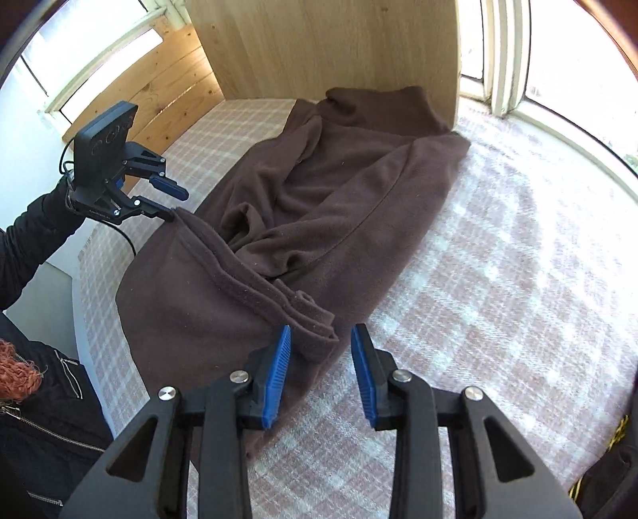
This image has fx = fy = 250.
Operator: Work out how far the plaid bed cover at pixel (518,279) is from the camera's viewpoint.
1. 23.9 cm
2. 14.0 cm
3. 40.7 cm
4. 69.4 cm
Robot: 2. 14.0 cm
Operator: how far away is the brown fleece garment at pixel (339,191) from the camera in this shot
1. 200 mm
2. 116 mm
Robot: 1. 200 mm
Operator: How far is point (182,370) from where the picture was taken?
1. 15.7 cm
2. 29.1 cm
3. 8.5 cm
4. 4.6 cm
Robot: 1. 15.7 cm
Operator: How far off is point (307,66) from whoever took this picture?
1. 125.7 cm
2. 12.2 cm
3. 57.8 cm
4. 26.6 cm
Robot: 4. 26.6 cm
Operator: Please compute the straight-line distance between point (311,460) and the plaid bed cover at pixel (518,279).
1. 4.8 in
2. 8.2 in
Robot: 2. 8.2 in
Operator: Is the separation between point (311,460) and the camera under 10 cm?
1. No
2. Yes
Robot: 1. No
